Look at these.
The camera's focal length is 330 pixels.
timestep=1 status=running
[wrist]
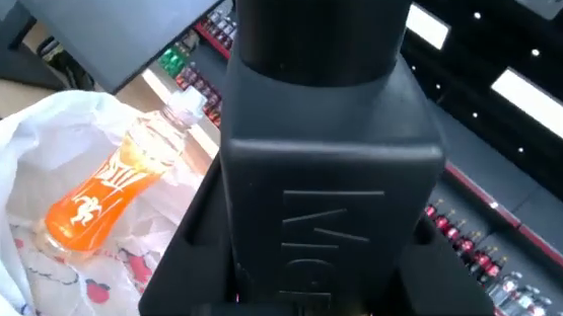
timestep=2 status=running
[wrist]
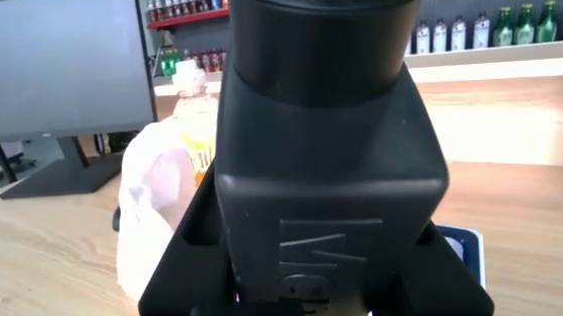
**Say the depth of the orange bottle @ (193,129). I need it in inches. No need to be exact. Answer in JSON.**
{"result_in": 16}

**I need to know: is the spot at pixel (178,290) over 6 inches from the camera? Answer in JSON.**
{"result": false}

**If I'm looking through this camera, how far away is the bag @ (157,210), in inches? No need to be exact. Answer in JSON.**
{"result_in": 18}

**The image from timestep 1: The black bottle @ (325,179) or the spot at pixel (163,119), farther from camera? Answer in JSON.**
{"result": "spot at pixel (163,119)"}

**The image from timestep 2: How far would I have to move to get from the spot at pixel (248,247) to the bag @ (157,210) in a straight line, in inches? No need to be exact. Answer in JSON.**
{"result_in": 17}

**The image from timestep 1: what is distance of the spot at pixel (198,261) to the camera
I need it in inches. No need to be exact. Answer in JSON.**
{"result_in": 3}

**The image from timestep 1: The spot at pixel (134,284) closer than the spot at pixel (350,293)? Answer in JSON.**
{"result": false}

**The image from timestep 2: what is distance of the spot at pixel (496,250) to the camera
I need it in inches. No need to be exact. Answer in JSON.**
{"result_in": 15}

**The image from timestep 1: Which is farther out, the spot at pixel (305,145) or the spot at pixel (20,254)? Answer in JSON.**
{"result": "spot at pixel (20,254)"}

